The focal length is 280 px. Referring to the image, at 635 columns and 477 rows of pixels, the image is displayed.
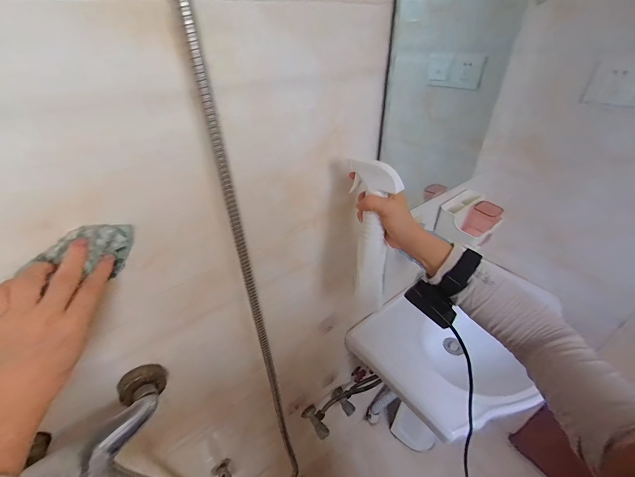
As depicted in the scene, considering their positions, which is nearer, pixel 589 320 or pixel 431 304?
pixel 431 304

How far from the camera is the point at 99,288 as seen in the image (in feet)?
0.921

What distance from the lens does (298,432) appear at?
4.019ft

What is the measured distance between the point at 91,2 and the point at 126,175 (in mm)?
146

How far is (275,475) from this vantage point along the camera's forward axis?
756mm

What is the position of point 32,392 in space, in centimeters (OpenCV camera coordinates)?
(-23.3, 12.5, 22.9)

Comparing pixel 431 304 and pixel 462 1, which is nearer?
pixel 431 304

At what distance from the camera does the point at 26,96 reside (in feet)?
0.757

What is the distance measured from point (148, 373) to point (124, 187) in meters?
0.267

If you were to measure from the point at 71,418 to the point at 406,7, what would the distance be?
136.8 centimetres

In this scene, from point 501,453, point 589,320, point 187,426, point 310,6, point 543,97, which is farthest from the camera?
point 501,453

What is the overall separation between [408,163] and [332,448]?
125.3 centimetres

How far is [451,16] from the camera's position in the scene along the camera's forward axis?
2.604 ft

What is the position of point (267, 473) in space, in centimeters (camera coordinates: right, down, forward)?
(-13.6, 63.3, 75.8)

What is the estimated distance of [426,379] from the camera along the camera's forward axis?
0.710 m

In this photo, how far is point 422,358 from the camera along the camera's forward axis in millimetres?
723

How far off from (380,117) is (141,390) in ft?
1.791

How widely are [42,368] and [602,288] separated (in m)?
1.283

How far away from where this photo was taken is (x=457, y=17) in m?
0.773

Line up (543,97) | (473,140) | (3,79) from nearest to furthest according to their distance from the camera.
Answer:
(3,79) < (543,97) < (473,140)

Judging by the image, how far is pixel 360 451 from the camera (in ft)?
3.987

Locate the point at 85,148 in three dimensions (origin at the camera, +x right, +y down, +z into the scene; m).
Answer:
(-0.223, -0.086, 0.270)

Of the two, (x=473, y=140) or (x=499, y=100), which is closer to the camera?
(x=499, y=100)
